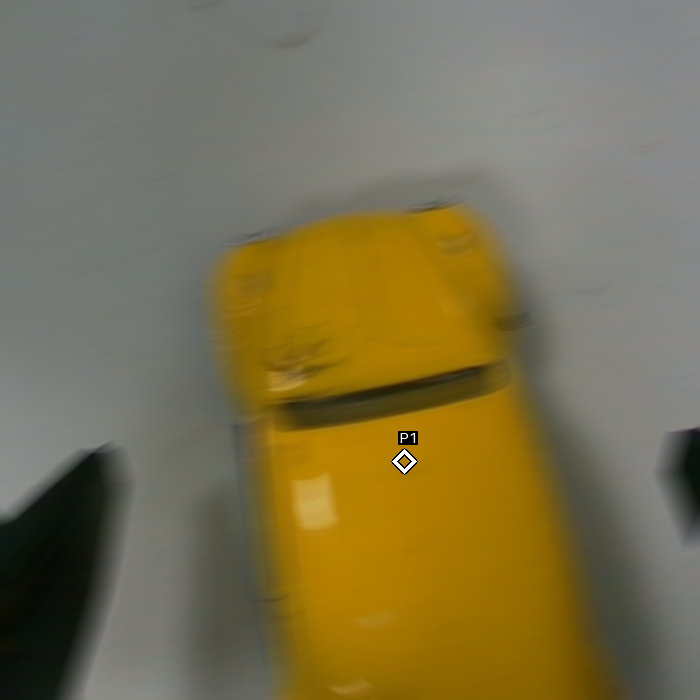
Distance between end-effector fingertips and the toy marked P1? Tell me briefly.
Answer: The toy marked P1 sits 1.0 cm from the gripper's fingertips.
